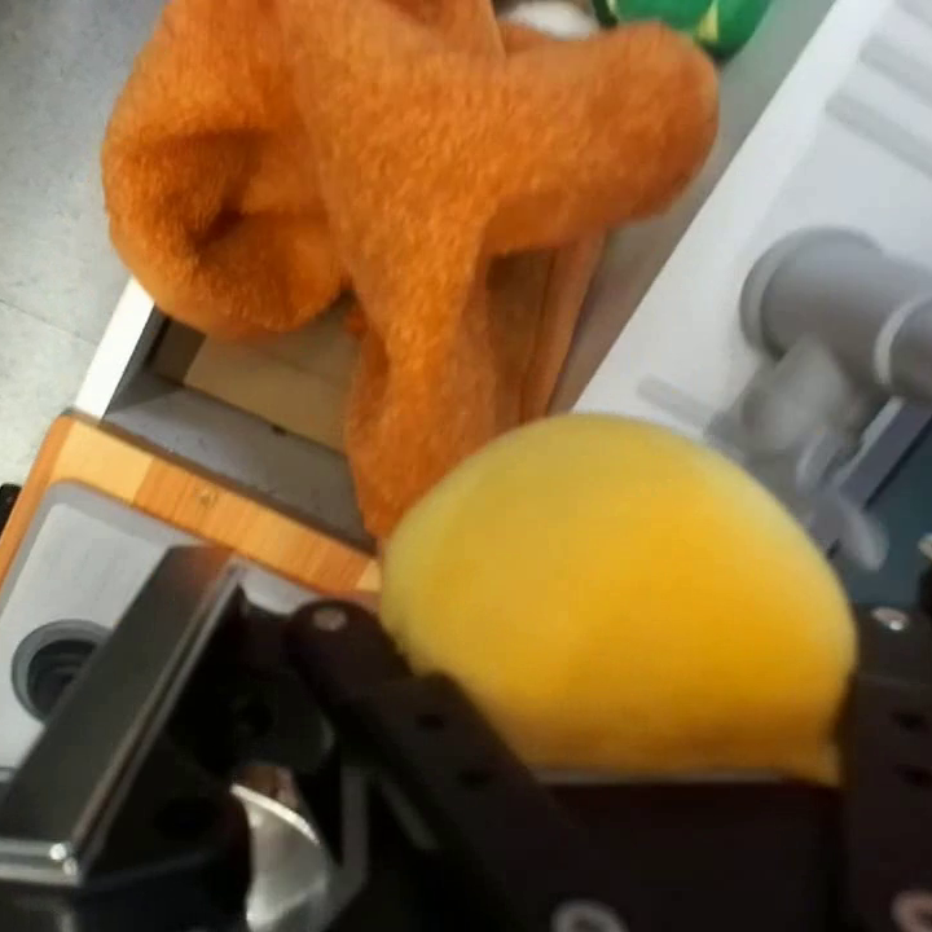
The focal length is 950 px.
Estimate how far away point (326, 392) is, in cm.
42.2
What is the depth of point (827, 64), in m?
0.298
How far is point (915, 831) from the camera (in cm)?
7.8
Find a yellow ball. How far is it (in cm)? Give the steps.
Position in the image: (615, 590)
Edges: (383, 578), (849, 611)
Apparent span = sqrt((849 - 383)^2 + (611 - 578)^2) = 467 px
True span: about 5.9 cm
Distance = focal length * true span / apparent span = 950 * 5.9 / 467 = 12.0 cm
